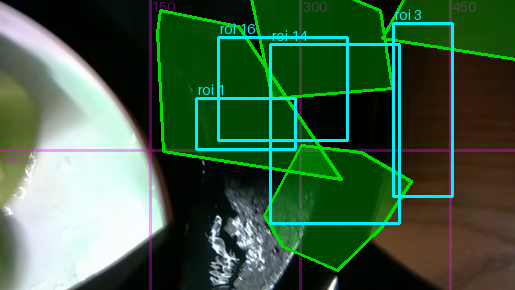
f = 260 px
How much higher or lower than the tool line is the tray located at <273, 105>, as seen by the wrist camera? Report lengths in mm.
41 mm up
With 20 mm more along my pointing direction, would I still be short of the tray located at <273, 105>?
yes
